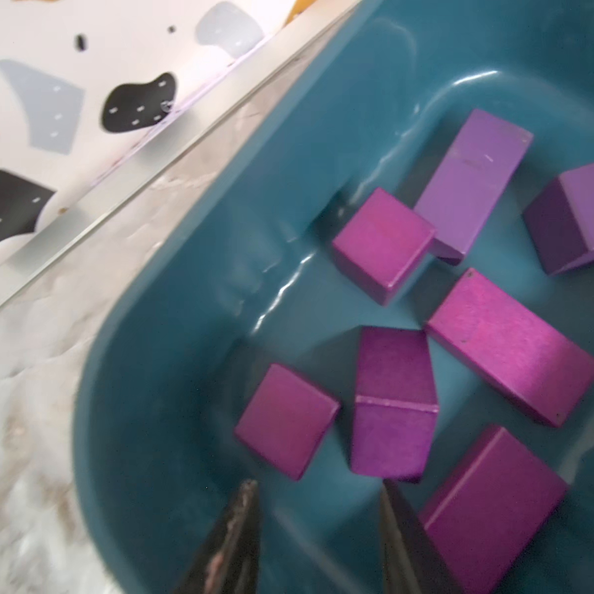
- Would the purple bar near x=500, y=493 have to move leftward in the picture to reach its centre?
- yes
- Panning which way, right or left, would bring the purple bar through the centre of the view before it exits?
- right
